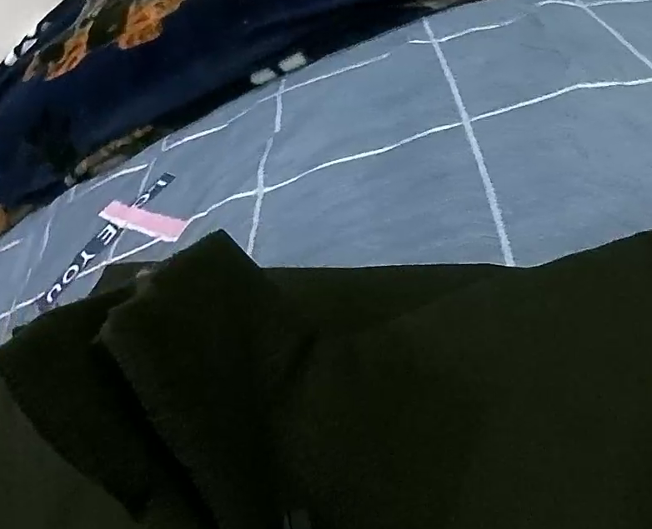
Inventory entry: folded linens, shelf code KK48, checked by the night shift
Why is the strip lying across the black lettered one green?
The strip lying across the black lettered one is pink, not green.

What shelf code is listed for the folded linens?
The shelf code listed is KK48.

What's the depth to the surface at 77,376?
0.079 metres.

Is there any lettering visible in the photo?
Yes, there are white letters on a black strip at the left.

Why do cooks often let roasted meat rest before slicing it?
Resting helps the meat hold on to its juices when it is cut.

For the surface at 353,261 and the surface at 562,332, which is farther from the camera?
The surface at 353,261.

From the camera, how far is the point located at 551,428?
0.126 metres.

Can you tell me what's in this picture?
A dark piece of fabric lies on a grey-blue cloth with white grid lines, with a pink strip crossing a black lettered strip on the left and a dark navy patterned fabric behind.

Next, the distance between the surface at 499,130 and the point located at 551,428.
0.165 metres.

